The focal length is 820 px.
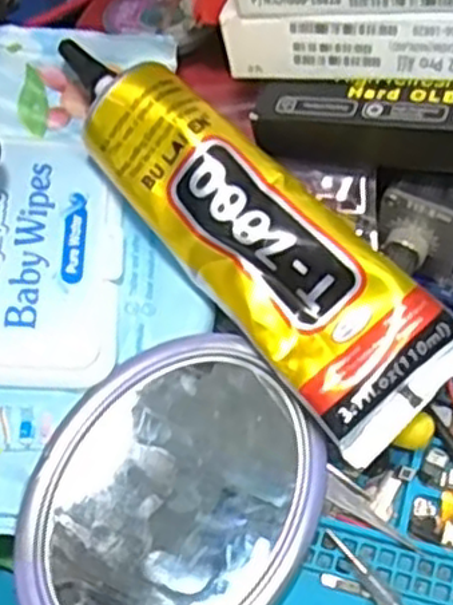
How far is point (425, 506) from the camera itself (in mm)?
251

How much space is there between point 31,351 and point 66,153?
3.11 inches

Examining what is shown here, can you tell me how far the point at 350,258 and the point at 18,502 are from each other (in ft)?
0.407

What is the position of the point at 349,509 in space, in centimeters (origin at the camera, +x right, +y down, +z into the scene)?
(3.9, 6.5, 25.2)

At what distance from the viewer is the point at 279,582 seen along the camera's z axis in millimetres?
242

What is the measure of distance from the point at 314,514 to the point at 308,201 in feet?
0.322

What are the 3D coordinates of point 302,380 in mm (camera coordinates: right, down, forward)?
(23, 24, 251)

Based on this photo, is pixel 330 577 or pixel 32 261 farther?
pixel 32 261

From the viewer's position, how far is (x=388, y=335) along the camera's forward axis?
25.1cm

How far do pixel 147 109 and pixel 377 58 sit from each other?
75mm

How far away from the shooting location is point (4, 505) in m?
0.239

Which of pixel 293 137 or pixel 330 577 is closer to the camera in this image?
pixel 330 577

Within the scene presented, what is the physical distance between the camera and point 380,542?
9.72 inches

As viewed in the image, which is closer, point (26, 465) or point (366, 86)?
point (26, 465)

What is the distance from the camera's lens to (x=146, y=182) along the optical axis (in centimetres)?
27.2

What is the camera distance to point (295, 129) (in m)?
0.278

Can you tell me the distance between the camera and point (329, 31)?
269 millimetres

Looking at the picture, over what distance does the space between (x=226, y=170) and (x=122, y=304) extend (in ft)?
0.179

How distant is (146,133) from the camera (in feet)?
0.883

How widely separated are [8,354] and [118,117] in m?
0.082

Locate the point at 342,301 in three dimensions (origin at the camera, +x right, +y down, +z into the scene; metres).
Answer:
(0.036, 0.000, 0.256)
